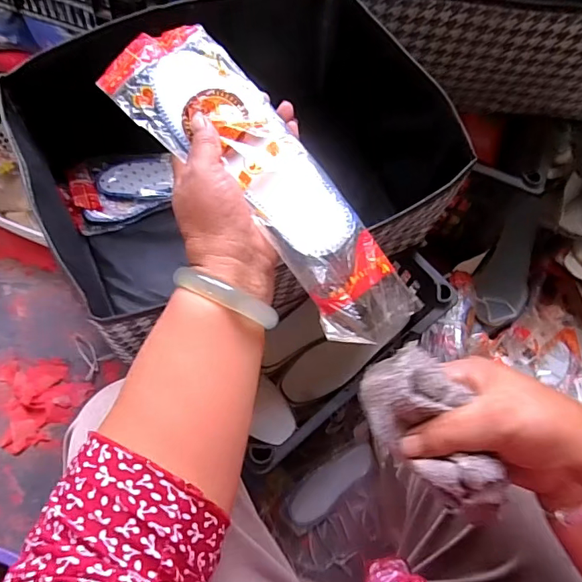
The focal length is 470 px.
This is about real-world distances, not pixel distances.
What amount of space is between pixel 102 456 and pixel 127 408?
30 millimetres

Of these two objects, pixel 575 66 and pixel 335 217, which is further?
pixel 575 66

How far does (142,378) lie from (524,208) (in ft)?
2.71

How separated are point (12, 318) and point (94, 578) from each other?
2.439 ft

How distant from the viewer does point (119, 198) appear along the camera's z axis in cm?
62.2

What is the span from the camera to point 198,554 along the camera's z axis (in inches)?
10.53

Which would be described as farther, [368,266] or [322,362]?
[322,362]

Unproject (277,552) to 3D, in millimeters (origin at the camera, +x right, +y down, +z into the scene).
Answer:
(-12, 222, 390)

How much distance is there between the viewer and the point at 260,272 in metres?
0.32

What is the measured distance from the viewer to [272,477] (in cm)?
75.3

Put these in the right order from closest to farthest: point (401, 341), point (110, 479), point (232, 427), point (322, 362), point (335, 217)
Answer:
point (110, 479), point (232, 427), point (335, 217), point (401, 341), point (322, 362)

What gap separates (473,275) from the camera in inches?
35.62

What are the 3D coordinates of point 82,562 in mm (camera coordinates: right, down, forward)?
(-107, 139, 236)

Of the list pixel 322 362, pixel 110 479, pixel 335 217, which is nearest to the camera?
pixel 110 479

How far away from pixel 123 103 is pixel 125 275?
0.952 ft

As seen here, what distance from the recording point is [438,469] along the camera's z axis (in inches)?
10.23

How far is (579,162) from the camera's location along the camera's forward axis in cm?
82.5

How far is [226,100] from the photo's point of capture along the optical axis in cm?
34.7

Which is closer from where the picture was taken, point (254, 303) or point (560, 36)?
point (254, 303)

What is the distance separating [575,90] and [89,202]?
69.3cm

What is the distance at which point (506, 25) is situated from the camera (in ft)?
1.98

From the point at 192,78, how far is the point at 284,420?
0.40 metres

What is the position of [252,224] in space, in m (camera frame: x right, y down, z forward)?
(-0.026, -0.045, 0.317)
